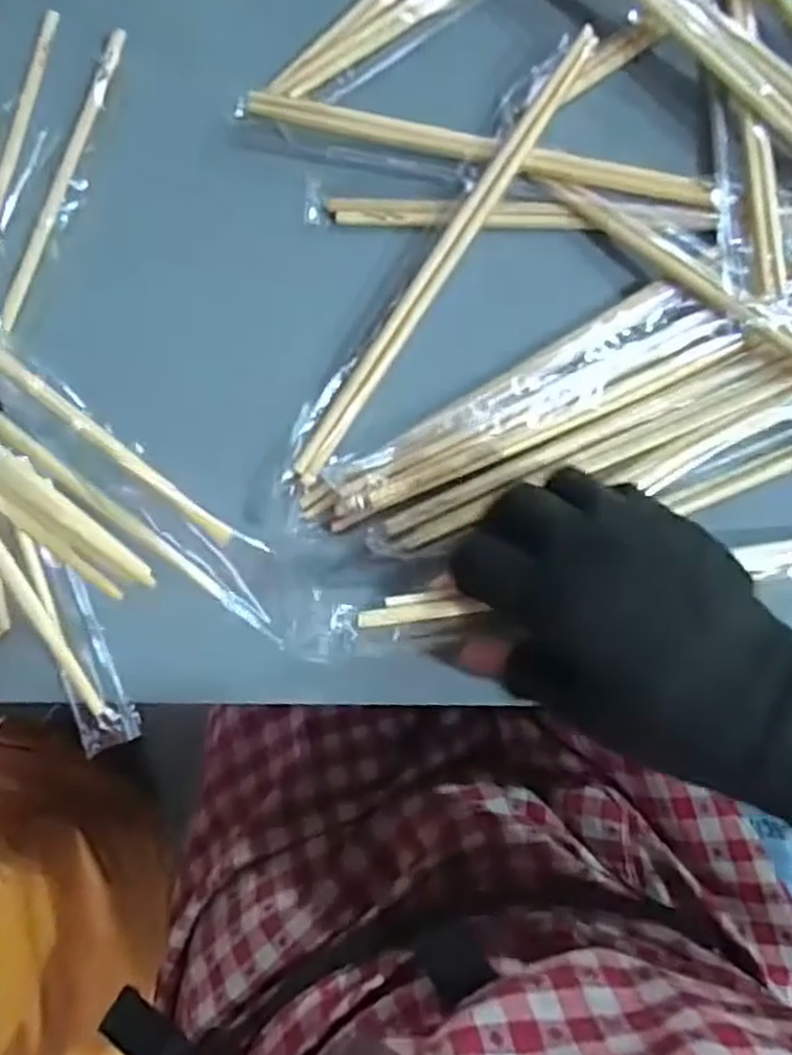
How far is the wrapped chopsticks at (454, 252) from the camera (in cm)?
35.5
